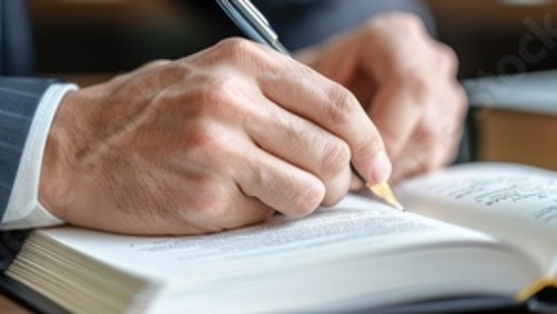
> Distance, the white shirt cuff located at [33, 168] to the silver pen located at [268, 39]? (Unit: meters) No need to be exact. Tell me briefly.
Estimated: 0.12 metres.
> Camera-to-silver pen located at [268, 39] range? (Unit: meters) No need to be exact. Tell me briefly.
0.89 metres from the camera.
